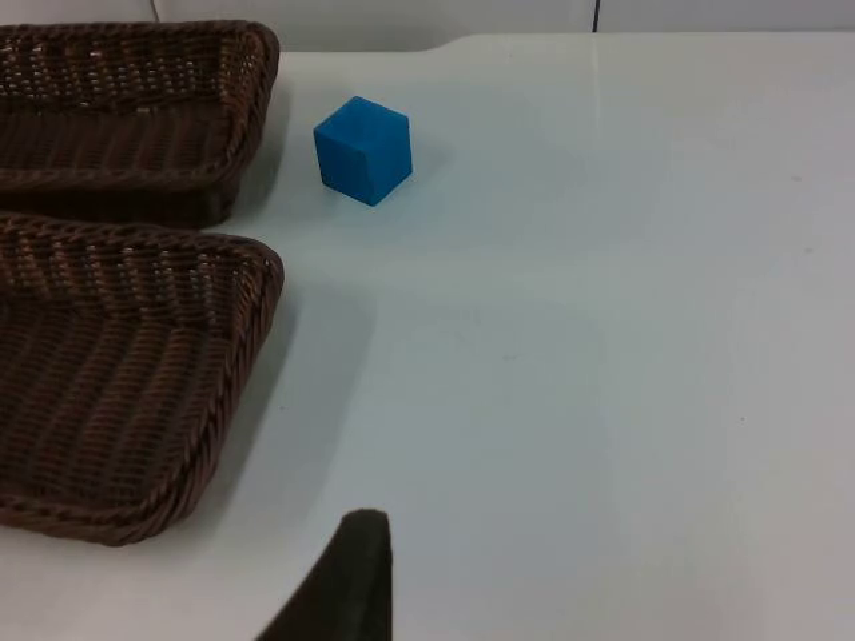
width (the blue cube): 77 millimeters
